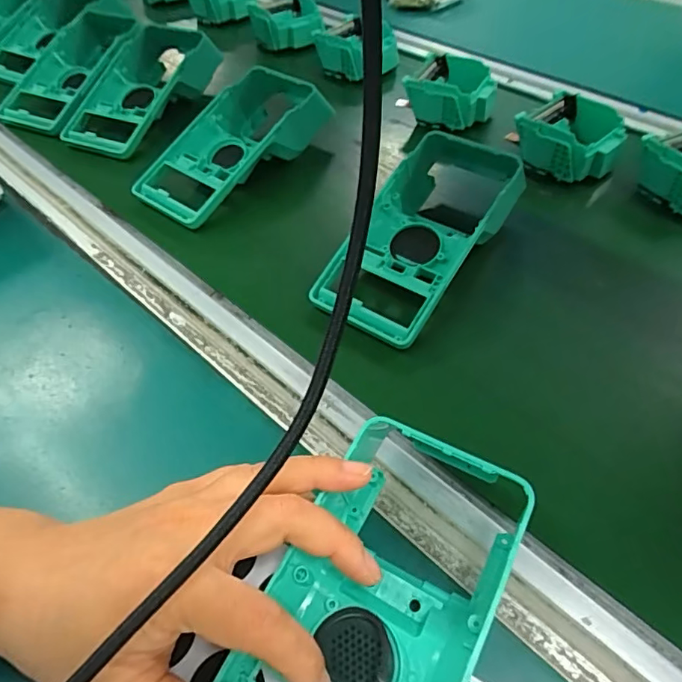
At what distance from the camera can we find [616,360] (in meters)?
0.331

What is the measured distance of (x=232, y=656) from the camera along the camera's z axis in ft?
0.641

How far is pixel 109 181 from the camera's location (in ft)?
1.588

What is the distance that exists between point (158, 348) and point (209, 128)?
0.787ft

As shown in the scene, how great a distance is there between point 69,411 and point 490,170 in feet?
1.122

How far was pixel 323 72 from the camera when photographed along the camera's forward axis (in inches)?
23.67

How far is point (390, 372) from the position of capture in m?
0.331

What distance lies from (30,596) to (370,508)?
0.149 meters

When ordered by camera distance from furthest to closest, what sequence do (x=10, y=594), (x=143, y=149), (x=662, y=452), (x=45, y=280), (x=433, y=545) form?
(x=143, y=149), (x=45, y=280), (x=662, y=452), (x=433, y=545), (x=10, y=594)

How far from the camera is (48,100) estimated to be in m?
0.551

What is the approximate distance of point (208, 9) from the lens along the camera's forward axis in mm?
703

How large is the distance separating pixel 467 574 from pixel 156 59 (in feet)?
2.009

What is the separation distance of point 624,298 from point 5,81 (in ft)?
2.272

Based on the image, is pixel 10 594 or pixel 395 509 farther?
pixel 395 509

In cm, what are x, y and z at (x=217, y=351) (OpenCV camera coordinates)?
(-8.0, 0.7, 33.9)

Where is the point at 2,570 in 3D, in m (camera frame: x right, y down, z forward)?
(-0.129, 0.087, 0.199)

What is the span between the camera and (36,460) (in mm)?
296

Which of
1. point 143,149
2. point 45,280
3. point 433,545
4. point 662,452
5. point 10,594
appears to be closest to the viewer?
point 10,594

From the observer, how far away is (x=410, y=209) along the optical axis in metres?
0.412

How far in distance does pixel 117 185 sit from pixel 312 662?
43.5 centimetres

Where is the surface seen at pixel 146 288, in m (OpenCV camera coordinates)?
(-0.141, -0.038, 0.378)

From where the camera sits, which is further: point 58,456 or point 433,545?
point 58,456

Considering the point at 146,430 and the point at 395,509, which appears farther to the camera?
the point at 146,430
